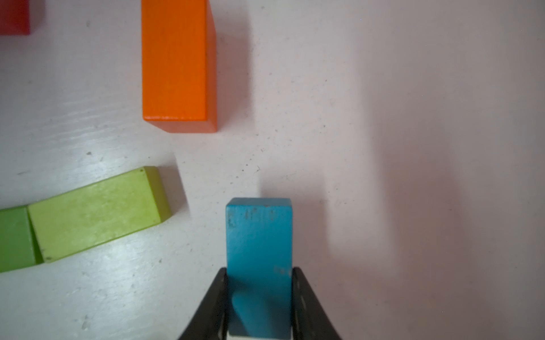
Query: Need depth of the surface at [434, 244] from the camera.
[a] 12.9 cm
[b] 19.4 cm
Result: a
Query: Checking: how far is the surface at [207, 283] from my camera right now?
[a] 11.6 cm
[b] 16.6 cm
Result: a
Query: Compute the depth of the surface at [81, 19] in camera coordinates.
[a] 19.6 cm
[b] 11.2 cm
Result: b
